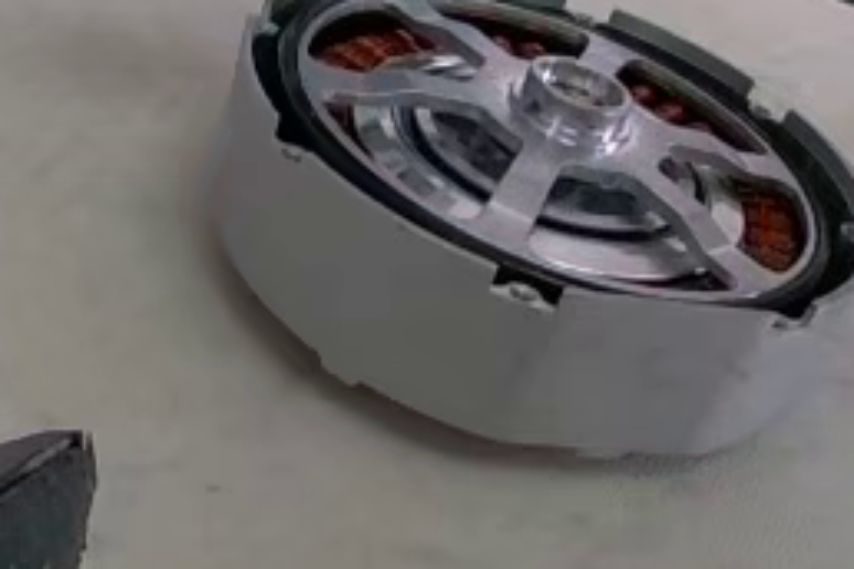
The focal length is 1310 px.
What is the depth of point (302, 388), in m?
0.167
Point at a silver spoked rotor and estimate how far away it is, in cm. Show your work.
Position in the image: (570, 150)
Edge pixels: (303, 30), (817, 267)
Size in the image = sqrt((817 - 303)^2 + (267 - 30)^2) = 566 px
True size: about 7.8 cm
Depth = focal length * true size / size in the image = 1310 * 7.8 / 566 = 18.1 cm
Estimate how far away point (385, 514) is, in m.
0.154
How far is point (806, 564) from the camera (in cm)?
16.8
